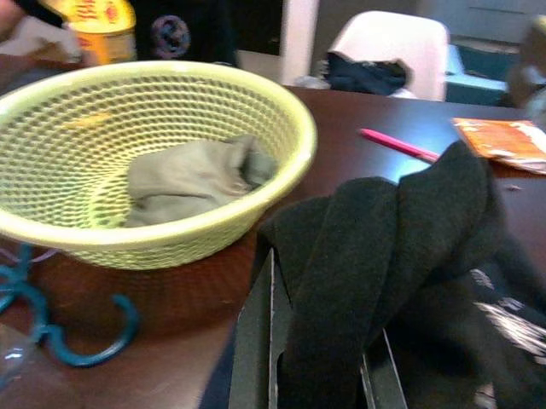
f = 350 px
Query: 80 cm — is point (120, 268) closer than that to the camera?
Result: yep
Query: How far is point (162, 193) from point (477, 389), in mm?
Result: 349 mm or so.
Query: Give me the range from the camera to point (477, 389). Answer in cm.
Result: I'd say 9.2 cm.
